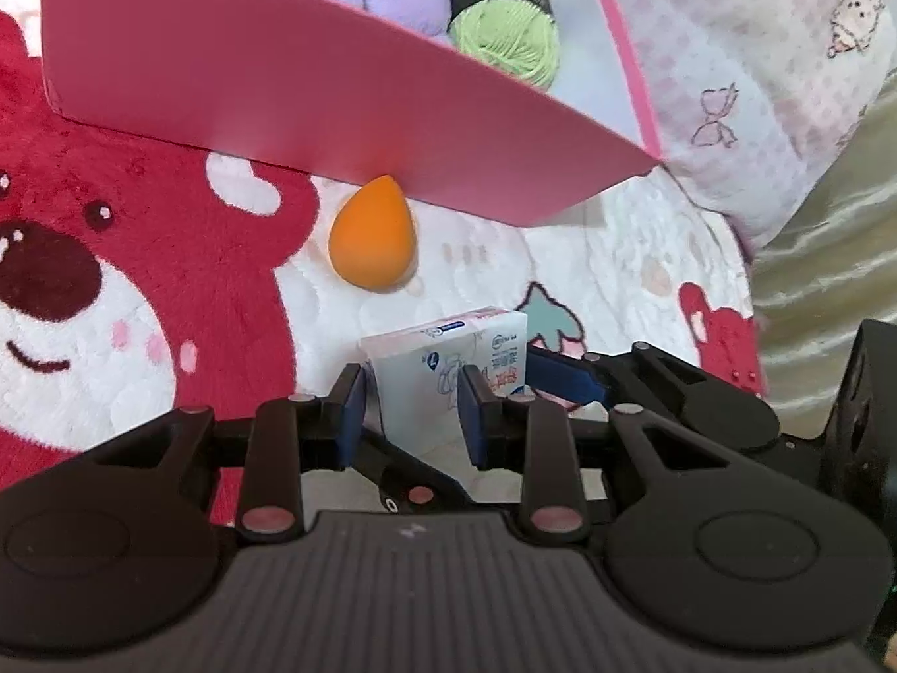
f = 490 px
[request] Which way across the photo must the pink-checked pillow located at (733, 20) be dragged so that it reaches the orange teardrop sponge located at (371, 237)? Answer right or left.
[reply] Left.
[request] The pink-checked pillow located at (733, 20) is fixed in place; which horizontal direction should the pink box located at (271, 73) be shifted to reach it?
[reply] Right.
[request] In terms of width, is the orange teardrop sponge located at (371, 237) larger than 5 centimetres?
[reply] No.
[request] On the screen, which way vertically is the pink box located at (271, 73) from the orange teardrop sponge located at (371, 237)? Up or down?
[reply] Up.
